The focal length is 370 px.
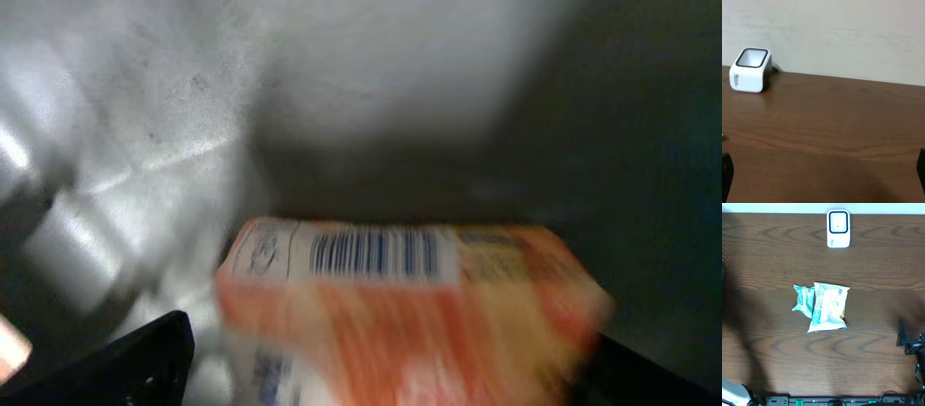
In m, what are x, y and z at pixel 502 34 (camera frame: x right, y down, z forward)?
(0.032, -0.038, 0.083)

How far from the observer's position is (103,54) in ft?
0.306

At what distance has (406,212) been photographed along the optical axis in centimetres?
10.4

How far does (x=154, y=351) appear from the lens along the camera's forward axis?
8.4cm

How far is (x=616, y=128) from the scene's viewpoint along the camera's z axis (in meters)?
0.089

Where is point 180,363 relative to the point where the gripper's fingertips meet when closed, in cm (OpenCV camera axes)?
(-4.8, 0.9, 0.2)

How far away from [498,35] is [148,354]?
0.108 meters

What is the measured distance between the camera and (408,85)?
9.0 centimetres

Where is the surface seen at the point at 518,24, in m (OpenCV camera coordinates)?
(0.035, -0.040, 0.082)

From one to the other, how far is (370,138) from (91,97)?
0.077 m

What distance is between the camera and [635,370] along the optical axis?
6.4 centimetres

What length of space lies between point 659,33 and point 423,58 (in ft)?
0.168

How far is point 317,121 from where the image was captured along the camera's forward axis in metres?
0.096

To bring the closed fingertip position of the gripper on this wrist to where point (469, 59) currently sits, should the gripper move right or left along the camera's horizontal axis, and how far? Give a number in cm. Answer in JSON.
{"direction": "right", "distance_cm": 2.6}

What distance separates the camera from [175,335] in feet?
0.311

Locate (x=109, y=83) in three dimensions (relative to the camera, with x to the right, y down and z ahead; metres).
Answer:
(-0.068, -0.032, 0.096)

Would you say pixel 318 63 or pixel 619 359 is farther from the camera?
pixel 318 63

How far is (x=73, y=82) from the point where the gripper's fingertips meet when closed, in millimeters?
101

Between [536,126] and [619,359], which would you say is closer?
[619,359]

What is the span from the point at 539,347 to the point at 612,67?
0.213 feet

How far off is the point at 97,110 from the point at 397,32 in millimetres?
84

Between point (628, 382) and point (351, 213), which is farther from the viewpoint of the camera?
point (351, 213)

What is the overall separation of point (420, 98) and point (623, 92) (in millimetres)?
47

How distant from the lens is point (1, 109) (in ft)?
0.332
